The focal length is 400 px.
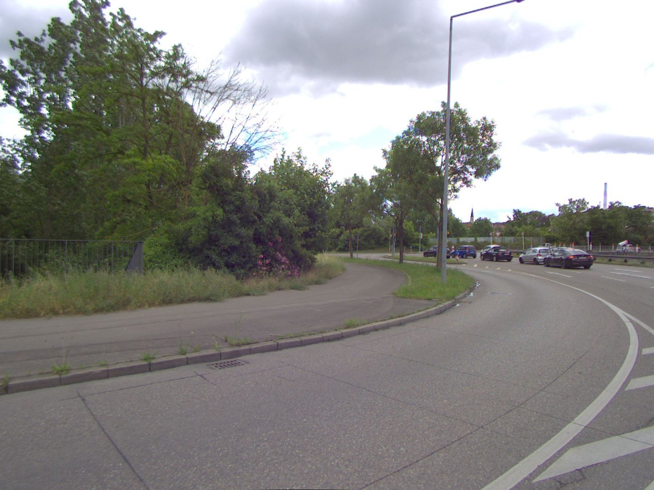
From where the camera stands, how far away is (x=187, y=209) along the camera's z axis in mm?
14029

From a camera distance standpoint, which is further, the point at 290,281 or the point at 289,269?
the point at 289,269

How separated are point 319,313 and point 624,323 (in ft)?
21.0

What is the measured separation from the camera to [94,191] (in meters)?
18.5

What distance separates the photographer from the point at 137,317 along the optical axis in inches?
291

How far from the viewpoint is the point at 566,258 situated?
103 feet

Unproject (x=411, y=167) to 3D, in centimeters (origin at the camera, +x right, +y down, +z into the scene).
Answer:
(534, -471, 2584)

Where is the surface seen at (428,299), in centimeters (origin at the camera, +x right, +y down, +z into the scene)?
(285, 148, 1157)

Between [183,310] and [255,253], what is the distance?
639 cm

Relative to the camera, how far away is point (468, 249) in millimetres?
50467

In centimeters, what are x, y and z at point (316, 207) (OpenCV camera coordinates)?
(-46, -159, 1768)

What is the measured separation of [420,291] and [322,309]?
487cm

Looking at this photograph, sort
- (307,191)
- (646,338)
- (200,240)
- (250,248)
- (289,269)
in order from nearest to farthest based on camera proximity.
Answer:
(646,338), (200,240), (250,248), (289,269), (307,191)

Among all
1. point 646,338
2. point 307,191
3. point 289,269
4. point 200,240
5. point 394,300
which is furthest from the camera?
point 307,191

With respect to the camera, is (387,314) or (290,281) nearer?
(387,314)

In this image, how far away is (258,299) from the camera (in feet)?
33.8

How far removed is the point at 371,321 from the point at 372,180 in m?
23.7

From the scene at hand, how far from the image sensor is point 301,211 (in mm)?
16721

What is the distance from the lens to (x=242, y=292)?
11.4 metres

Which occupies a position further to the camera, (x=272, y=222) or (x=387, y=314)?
(x=272, y=222)

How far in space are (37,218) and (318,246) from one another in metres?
26.2

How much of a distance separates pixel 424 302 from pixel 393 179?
21.2 metres

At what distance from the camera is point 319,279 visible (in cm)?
1596
